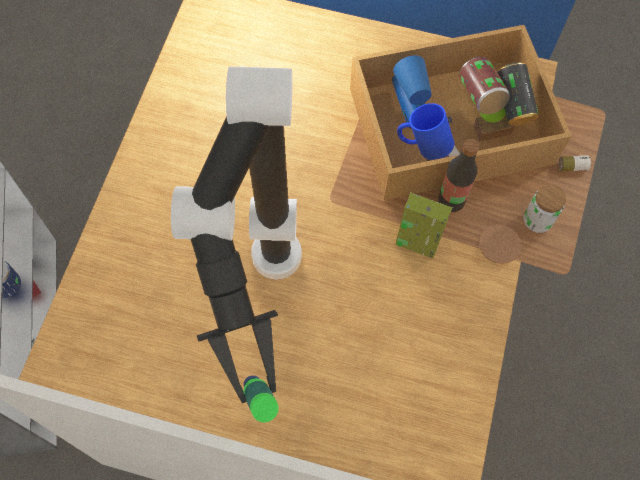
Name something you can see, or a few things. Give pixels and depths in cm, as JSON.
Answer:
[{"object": "mug", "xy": [431, 139], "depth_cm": 168.3}]

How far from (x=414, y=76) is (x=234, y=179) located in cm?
69.0

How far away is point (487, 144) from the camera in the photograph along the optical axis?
1.81 m

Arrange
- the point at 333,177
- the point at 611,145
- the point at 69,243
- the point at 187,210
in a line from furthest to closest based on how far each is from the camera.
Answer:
the point at 611,145 > the point at 69,243 > the point at 333,177 > the point at 187,210

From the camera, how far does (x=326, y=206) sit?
174.6cm

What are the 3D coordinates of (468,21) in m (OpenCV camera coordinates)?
(0.392, -0.577, 2.112)

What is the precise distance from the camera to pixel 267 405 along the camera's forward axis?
122.2 centimetres

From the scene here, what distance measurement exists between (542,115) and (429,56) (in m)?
0.28

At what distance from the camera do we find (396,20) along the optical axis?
2.18 meters

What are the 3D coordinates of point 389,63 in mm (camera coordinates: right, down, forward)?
(156, -397, 1798)

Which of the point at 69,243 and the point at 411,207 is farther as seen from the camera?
the point at 69,243

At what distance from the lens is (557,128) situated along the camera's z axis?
5.649 ft

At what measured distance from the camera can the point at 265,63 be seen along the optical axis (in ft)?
6.23

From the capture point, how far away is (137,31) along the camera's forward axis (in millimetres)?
2945

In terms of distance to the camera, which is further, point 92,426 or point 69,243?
point 69,243

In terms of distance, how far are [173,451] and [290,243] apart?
471 mm

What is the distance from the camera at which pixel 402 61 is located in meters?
1.73

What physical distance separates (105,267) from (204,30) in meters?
0.64
